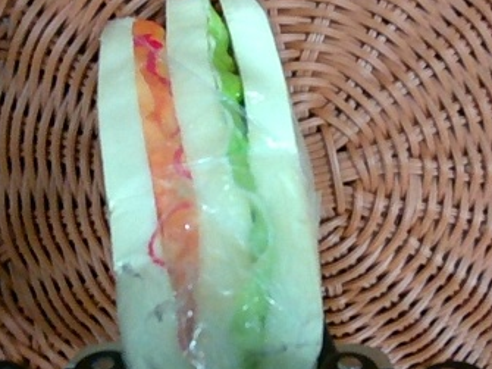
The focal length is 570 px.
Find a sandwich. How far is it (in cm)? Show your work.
Location: (207, 246)
Opposite edges: (112, 249), (316, 228)
Apparent size = √((316 - 112)² + (249 - 228)²) = 205 px
True size ≈ 4.8 cm
Depth = focal length × true size / apparent size = 570 × 4.8 / 205 = 13.3 cm
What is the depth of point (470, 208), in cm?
19.2
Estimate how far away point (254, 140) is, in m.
0.14
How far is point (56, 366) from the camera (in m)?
0.14
